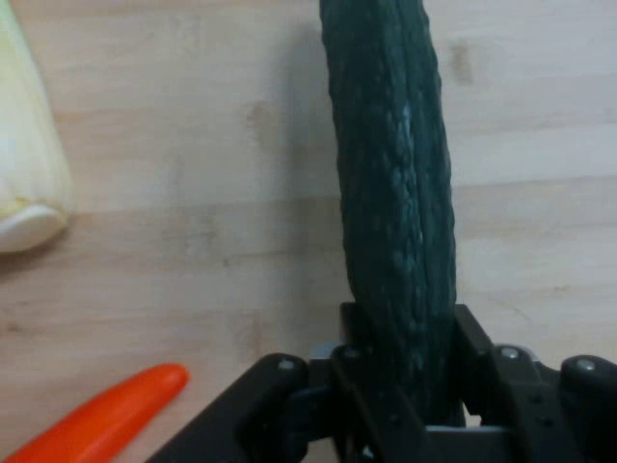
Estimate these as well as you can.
Between pixel column 154, row 407 and pixel column 580, row 145, the object deeper in the scene is pixel column 580, row 145.
In camera coordinates, pixel column 510, row 326 has a depth of 25.5 centimetres.
Between pixel column 2, row 117 and pixel column 296, row 156, the nearer to the camera turns out to be pixel column 2, row 117.
Pixel column 95, row 270 sits 25.7 centimetres from the camera.
Looking through the camera, pixel column 126, row 312 is about 25.4 centimetres away.
